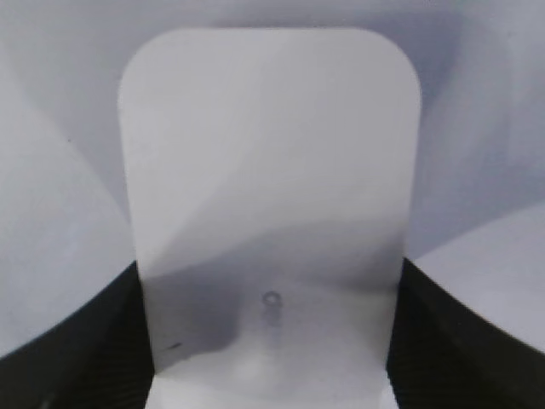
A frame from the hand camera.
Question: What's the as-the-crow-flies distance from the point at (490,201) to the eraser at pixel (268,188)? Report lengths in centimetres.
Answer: 8.2 centimetres

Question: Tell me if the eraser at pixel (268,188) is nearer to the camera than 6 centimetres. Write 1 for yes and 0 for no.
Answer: 0

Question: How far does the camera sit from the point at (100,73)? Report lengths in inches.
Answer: 4.5 inches

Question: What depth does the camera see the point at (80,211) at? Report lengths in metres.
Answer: 0.134 metres

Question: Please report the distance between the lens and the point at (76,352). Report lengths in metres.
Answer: 0.071 metres

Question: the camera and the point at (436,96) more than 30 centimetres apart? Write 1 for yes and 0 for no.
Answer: 0

